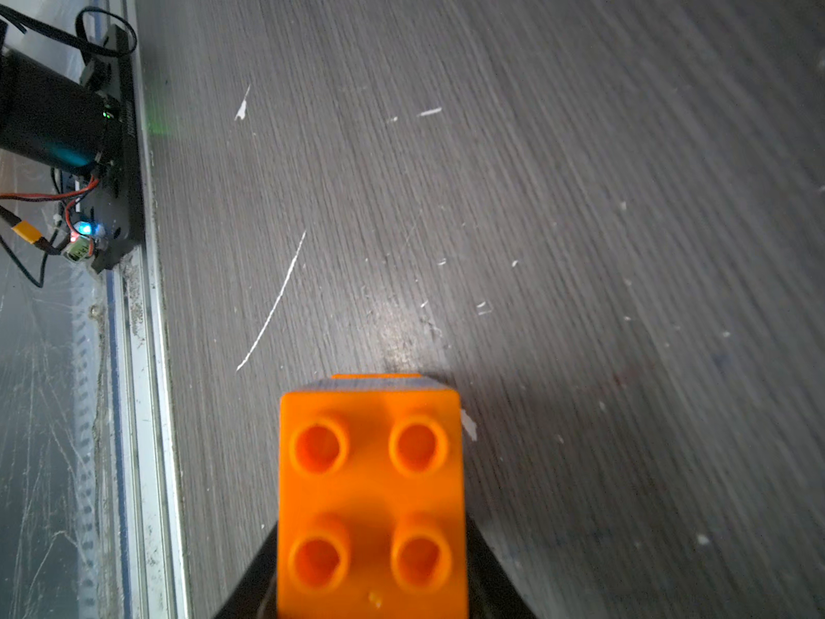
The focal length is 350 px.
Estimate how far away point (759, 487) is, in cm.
8.3
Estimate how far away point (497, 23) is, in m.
0.130
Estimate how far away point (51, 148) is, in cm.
25.3
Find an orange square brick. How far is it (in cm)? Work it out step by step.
Position in the image: (370, 534)
Opposite edges: (279, 497), (463, 497)
Span in pixels = 463 - 279 = 184 px
Physical span ~ 3.3 cm
Depth = focal length * physical span / span in pixels = 350 * 3.3 / 184 = 6.3 cm
